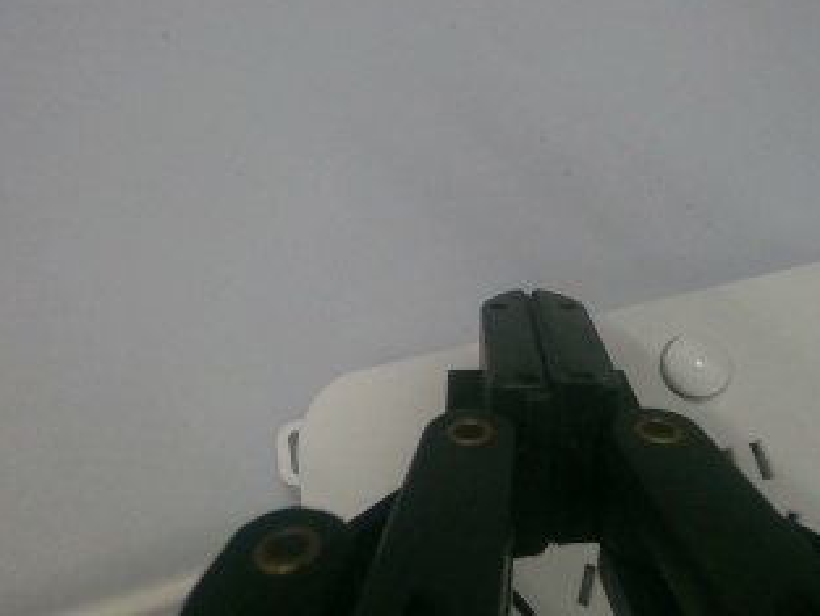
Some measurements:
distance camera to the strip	120 millimeters
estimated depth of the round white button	123 millimeters
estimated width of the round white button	15 millimeters
